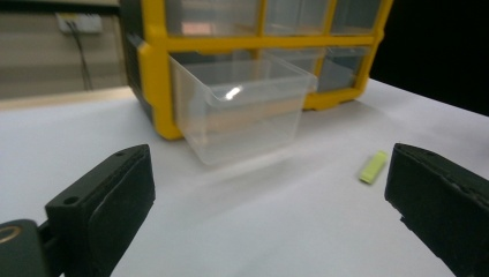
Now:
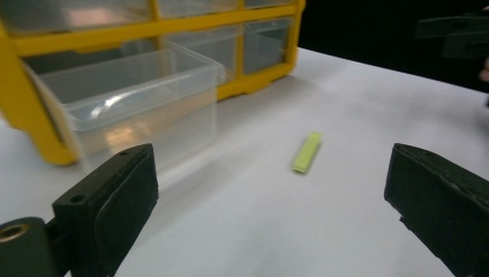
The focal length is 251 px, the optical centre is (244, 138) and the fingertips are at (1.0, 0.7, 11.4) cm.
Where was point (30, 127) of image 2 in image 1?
[157, 104]
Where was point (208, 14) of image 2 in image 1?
[299, 36]
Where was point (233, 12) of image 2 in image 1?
[319, 36]
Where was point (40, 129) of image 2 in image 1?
[163, 107]
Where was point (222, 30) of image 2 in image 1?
[307, 51]
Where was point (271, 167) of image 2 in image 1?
[339, 174]
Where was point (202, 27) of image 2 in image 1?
[292, 46]
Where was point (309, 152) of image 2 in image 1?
[376, 167]
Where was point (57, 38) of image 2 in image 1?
[191, 41]
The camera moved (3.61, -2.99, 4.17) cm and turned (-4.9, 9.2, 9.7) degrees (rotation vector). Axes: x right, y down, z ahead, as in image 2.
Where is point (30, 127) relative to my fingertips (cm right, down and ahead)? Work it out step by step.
Match in image 1: (157, 104)
Lens distortion: small
Corrected for the turn = (157, 104) rotated by (4.9, -9.2, -9.7) degrees = (100, 99)
Shift in x = 100 − 30 = 70 px
Pixels from centre = 100 − 244 = -144 px
Depth = (focal length × move right − pixels from centre × move ahead) ÷ shift = (251 × 3.61 − (-144) × 4.17) ÷ 70 = (906.11 − (-600.48)) ÷ 70 = 1506.59 ÷ 70 = 21.5 cm
Right of the camera ≈ -18.5 cm
Down from the camera ≈ -1.0 cm
From the fingertips = (right, down, depth) − fingertips = (-18.5, -1.0, 21.5) − (1.0, 0.7, 11.4) = (-19.5, -1.7, 10.1) cm
Is that point where the fingertips would close? no
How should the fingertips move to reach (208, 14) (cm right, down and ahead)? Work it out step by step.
Match in image 1: (299, 36)
Lens distortion: small
Corrected for the turn = (299, 36) rotated by (4.9, -9.2, -9.7) degrees = (239, 7)
Shift in x = 239 − 208 = 31 px
Pixels from centre = 239 − 244 = -5 px
Depth = (focal length × move right − pixels from centre × move ahead) ÷ shift = (251 × 3.61 − (-5) × 4.17) ÷ 31 = (906.11 − (-20.85)) ÷ 31 = 926.96 ÷ 31 = 29.9 cm
Right of the camera ≈ -4.4 cm
Down from the camera ≈ -14.9 cm
From the fingertips = (right, down, depth) − fingertips = (-4.4, -14.9, 29.9) − (1.0, 0.7, 11.4) = (-5.4, -15.6, 18.5) cm
Is that point where the fingertips would close? no
